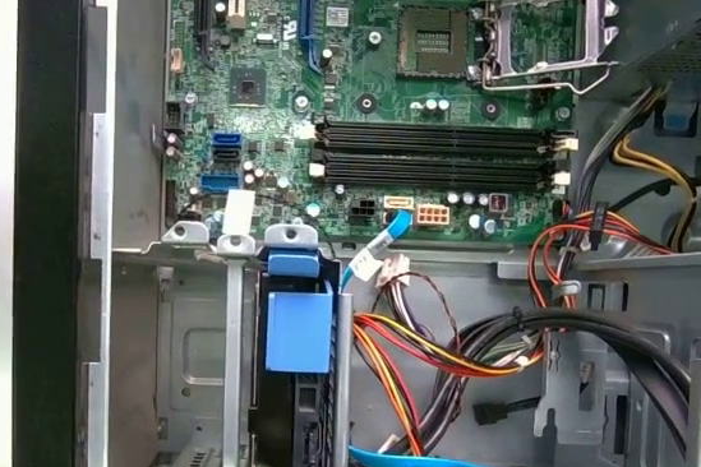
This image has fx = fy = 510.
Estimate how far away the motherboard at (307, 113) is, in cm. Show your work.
Real size ~ 24.1 cm
Opposite edges: (165, 111), (570, 118)
Size in the image = sqrt((570 - 165)**2 + (118 - 111)**2) = 405 px
Depth = focal length * real size / size in the image = 510 * 24.1 / 405 = 30.3 cm
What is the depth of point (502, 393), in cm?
32.3
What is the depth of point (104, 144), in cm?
15.4
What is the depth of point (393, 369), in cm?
25.2
